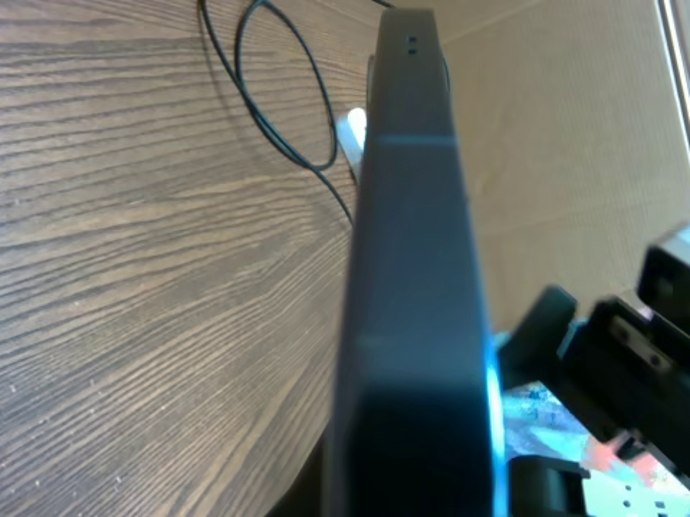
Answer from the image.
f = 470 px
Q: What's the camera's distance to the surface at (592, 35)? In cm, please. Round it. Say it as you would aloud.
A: seventy-five centimetres
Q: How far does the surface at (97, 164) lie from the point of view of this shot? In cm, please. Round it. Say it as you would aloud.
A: twenty-eight centimetres
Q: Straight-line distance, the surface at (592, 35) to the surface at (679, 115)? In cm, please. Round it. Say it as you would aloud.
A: twenty centimetres
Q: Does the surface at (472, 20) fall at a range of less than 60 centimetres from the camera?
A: no
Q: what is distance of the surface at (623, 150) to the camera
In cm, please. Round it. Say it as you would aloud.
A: seventy-eight centimetres
